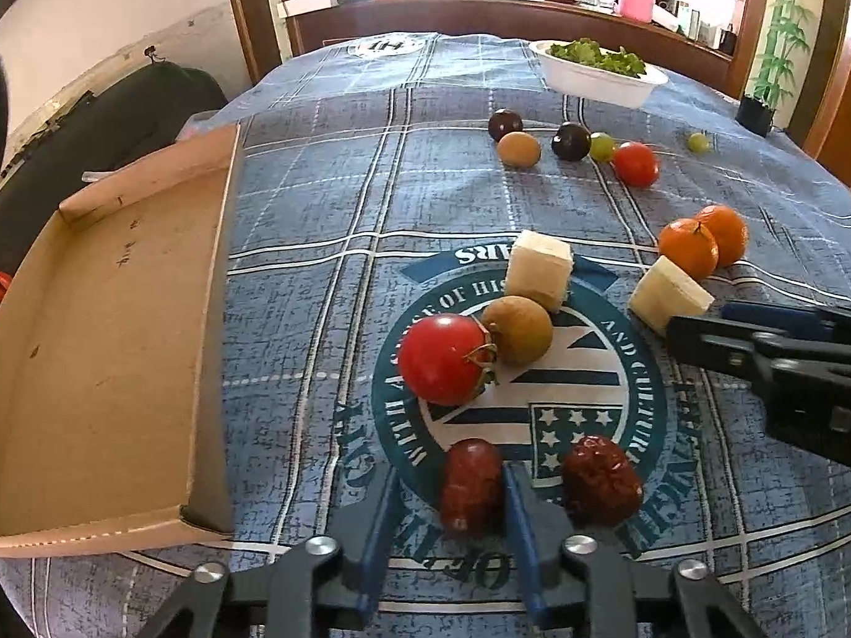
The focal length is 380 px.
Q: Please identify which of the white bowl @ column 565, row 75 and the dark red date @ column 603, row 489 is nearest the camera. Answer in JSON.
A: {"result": "dark red date"}
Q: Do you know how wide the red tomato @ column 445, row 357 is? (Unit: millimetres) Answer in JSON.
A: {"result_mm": 32}
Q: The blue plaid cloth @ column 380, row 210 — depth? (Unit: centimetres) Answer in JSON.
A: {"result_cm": 20.4}
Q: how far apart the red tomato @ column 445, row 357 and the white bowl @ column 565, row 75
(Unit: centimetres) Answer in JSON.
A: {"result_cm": 34.4}
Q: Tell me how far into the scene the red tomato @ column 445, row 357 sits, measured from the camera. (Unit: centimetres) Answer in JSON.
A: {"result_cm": 12.3}
